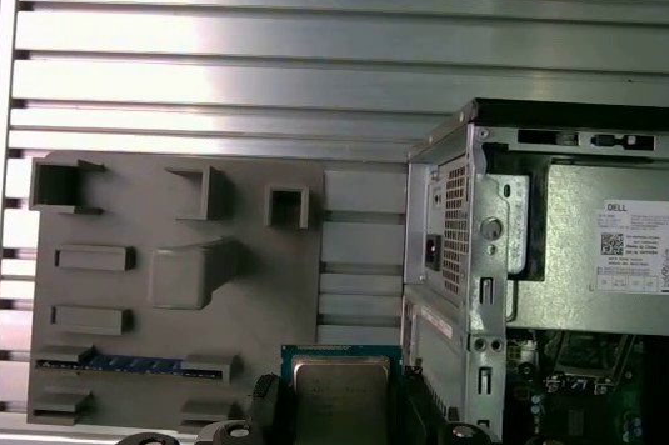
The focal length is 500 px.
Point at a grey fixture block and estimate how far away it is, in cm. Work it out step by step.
Location: (105, 258)
Endpoints: (54, 258), (134, 258)
Apparent size = 134 - 54 = 80 px
Physical size ≈ 6.1 cm
Distance from the camera = focal length · physical size / apparent size = 500 · 6.1 / 80 = 38.1 cm
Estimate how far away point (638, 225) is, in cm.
22.4
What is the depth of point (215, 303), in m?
0.38
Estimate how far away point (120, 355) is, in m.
0.38
